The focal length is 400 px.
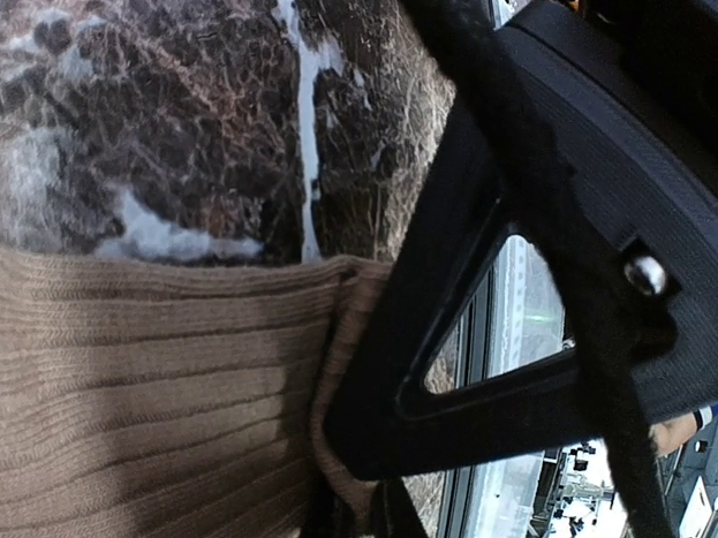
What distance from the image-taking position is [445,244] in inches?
2.35

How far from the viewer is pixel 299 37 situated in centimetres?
7.8

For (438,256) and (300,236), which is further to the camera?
(300,236)

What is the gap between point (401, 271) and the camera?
6.5 cm

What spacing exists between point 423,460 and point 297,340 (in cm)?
3.4

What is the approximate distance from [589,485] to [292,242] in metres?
3.351

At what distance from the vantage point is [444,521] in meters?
0.176

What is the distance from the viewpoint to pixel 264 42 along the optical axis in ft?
0.230

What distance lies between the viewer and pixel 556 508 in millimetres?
2421

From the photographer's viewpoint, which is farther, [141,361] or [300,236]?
[300,236]

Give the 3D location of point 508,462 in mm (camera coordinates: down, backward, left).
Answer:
(159, -285, -124)

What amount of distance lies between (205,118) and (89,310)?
3.7 cm

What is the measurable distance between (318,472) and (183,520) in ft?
0.119

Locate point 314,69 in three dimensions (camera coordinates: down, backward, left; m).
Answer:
(-0.046, -0.083, 0.010)

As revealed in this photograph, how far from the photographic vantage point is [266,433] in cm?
7.1

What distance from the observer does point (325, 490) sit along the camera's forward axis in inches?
3.06

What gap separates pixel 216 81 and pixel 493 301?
18.4 centimetres

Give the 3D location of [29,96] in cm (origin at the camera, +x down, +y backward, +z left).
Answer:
(-2.3, -3.6, 4.3)

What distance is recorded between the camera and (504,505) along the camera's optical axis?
0.971 feet

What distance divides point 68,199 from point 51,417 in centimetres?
2.9

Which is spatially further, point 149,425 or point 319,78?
point 319,78
